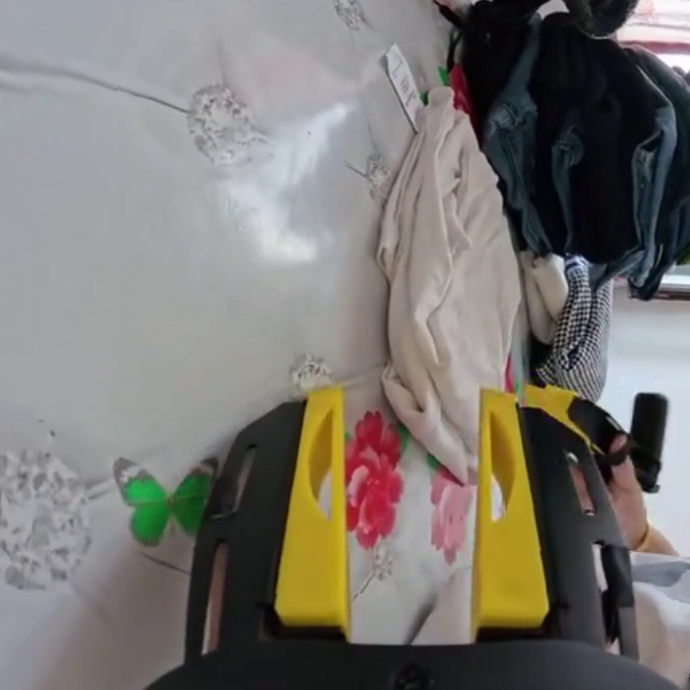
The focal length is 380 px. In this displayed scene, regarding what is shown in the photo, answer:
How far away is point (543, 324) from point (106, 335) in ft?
2.566

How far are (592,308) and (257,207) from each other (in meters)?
0.724

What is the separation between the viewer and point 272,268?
0.151 metres

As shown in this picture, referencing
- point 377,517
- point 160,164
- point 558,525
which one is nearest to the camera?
point 558,525

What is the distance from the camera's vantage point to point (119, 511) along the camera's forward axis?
93mm

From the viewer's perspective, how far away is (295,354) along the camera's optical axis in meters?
0.160

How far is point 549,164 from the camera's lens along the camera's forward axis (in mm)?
421

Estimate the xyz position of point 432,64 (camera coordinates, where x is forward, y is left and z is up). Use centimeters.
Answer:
(30.0, -6.7, 26.5)

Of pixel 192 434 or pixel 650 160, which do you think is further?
pixel 650 160

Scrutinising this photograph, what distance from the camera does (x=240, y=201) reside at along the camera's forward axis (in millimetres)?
137

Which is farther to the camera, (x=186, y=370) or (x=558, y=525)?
(x=186, y=370)

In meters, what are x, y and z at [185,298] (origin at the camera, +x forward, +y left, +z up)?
(0.119, 0.051, 0.016)

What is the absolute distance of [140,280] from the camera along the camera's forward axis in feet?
0.345

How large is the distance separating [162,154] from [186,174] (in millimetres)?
11

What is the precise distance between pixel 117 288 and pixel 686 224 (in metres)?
0.597

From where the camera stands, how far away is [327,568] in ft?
0.217

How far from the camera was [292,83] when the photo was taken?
155mm

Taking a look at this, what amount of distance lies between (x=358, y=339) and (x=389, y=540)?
0.127 metres

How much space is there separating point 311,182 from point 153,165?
7.9 centimetres

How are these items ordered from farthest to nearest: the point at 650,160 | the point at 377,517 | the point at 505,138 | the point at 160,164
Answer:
the point at 505,138 > the point at 650,160 > the point at 377,517 > the point at 160,164

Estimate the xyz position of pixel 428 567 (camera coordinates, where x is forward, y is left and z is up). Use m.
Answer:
(0.266, -0.062, -0.179)

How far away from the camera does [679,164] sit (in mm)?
301

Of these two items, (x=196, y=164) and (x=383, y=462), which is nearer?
(x=196, y=164)
